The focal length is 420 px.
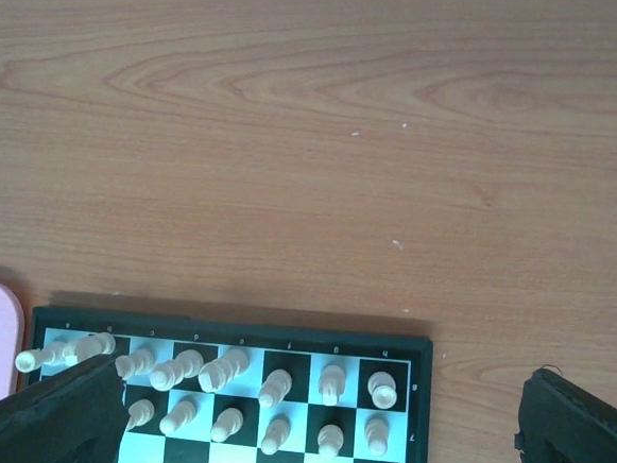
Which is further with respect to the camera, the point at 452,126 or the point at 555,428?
the point at 452,126

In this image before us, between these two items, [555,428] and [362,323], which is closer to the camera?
[555,428]

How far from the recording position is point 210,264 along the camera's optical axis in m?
0.302

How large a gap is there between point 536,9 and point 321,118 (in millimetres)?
172

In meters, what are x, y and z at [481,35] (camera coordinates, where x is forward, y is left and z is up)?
(0.295, -0.124, 0.140)

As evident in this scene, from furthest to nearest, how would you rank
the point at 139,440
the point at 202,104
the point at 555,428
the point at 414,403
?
the point at 202,104 → the point at 139,440 → the point at 414,403 → the point at 555,428

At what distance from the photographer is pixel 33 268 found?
12.64 inches

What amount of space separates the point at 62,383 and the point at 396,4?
1.051 feet

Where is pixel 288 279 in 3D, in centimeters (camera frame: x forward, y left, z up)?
(29.4, 1.4, -3.4)

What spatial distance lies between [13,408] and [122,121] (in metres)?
0.296

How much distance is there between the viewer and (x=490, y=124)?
0.287m

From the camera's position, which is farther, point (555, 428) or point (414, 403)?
point (414, 403)

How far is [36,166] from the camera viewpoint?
330mm

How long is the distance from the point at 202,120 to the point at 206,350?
0.551ft

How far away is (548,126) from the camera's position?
0.282m

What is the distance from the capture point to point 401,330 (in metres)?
0.280

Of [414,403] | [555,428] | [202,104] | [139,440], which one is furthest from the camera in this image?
[202,104]

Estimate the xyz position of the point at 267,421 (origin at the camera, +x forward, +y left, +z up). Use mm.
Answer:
(270, 27, -124)

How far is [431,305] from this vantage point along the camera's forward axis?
10.99 inches

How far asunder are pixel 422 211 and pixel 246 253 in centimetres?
12.7

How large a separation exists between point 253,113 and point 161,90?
0.075 meters

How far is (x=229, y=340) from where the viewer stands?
0.916ft

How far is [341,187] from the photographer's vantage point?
29.6 cm
